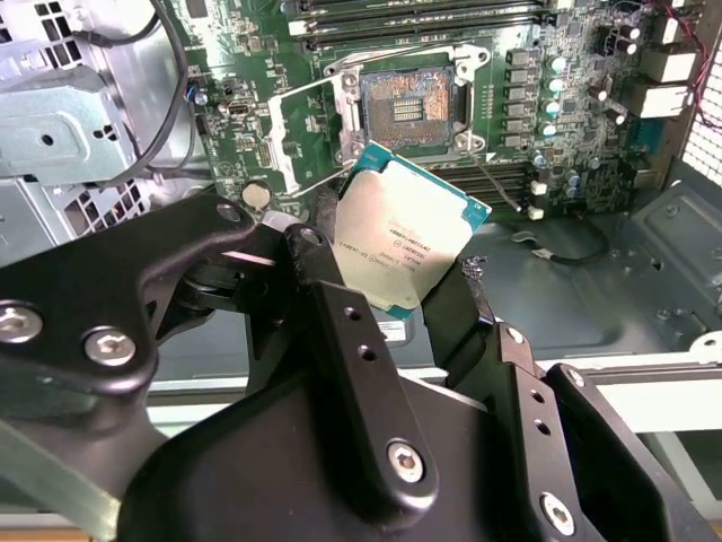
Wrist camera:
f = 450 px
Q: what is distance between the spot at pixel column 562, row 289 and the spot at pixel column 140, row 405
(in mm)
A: 267 mm.
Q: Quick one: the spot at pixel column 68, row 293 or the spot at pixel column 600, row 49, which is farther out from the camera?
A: The spot at pixel column 600, row 49.
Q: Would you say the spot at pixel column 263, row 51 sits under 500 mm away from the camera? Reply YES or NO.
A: YES.
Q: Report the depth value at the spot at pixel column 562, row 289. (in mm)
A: 278 mm.
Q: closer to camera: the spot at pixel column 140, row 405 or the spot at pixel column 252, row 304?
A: The spot at pixel column 140, row 405.
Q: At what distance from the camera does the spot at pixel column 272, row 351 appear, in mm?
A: 100 mm.
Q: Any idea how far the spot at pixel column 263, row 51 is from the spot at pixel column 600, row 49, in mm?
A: 205 mm.
